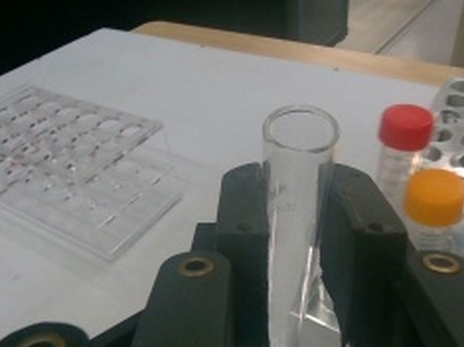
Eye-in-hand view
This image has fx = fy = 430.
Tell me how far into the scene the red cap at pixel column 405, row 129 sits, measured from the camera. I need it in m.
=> 0.17 meters
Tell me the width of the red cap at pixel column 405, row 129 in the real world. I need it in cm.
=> 2 centimeters
